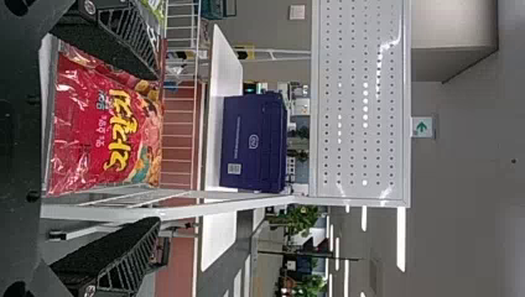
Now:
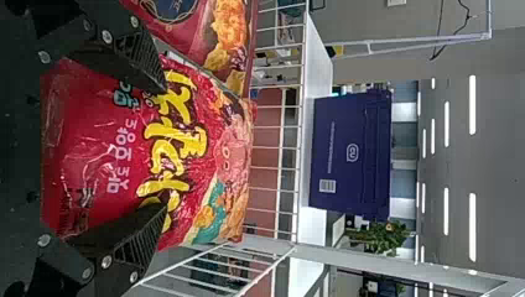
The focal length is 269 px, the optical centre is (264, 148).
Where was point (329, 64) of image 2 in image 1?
[239, 68]
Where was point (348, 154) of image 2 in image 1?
[250, 142]
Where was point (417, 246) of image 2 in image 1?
[328, 225]
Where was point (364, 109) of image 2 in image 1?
[262, 107]
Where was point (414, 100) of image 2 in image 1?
hidden
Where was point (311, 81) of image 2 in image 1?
[220, 82]
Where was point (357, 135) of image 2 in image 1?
[257, 128]
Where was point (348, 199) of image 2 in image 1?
[250, 178]
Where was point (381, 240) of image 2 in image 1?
[297, 222]
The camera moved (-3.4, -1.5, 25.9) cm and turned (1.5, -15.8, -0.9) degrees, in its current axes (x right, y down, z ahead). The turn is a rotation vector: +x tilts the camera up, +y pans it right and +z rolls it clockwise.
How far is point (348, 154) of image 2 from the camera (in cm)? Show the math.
In image 1: (250, 142)
Lens distortion: small
Without the rotation = (250, 142) rotated by (-1.5, 15.8, 0.9) degrees = (325, 149)
Shift in x = 325 − 348 = -23 px
Pixels from centre = 325 − 264 = 61 px
Depth = (focal length × move right − pixels from centre × move ahead) ÷ shift = (269 × (-3.4) − 61 × 25.9) ÷ (-23) = (-914.6 − 1579.9) ÷ (-23) = -2494.5 ÷ (-23) = 108.5 cm
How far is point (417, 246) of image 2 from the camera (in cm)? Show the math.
In image 1: (328, 225)
Lens distortion: small
Without the rotation = (328, 225) rotated by (-1.5, 15.8, 0.9) degrees = (414, 244)
Shift in x = 414 − 417 = -3 px, too small to triangulate
Estimated depth ≈ 670.4 cm
